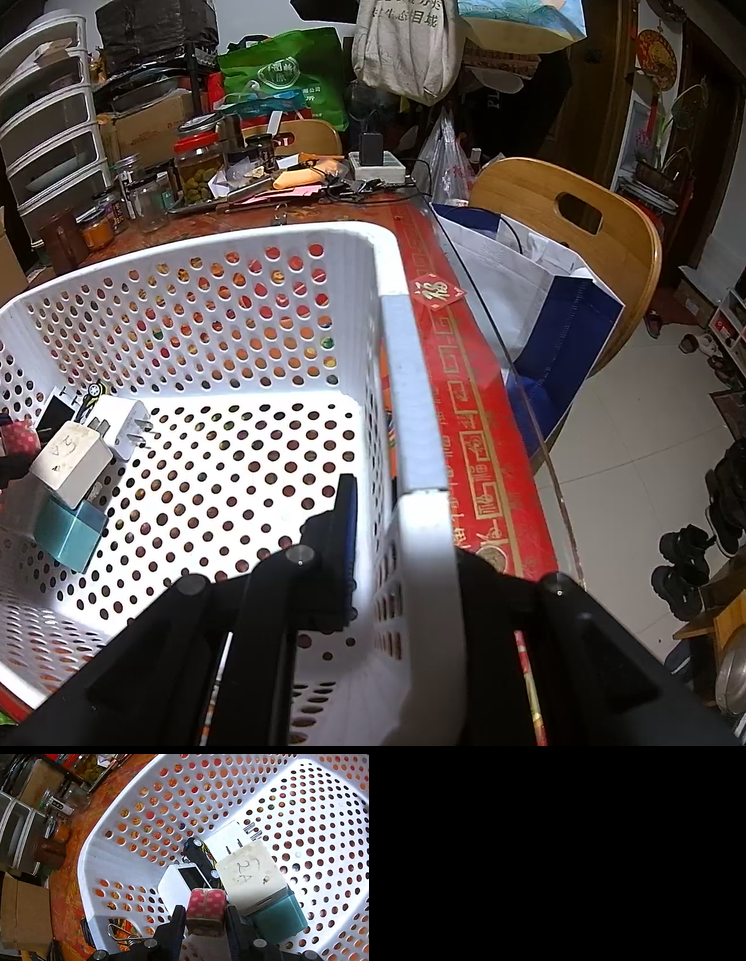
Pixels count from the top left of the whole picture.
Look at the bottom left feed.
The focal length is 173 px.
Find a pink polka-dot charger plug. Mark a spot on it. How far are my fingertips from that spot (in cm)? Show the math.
Where the fingertips would meet: at (205, 913), depth: about 13.1 cm
Pink polka-dot charger plug: at (207, 911), depth: about 11.6 cm
Forward = object depth - fingertip depth = 11.6 - 13.1 = -1.5 cm
Right of the fingertips: about 0.1 cm
Down from the fingertips: about -0.5 cm
Distance = sqrt(forward^2 + right^2 + down^2) = sqrt((-1.5)^2 + 0.1^2 + (-0.5)^2) = 1.6 cm
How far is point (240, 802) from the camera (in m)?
0.220
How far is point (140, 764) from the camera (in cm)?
41.1
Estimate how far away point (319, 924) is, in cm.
16.2
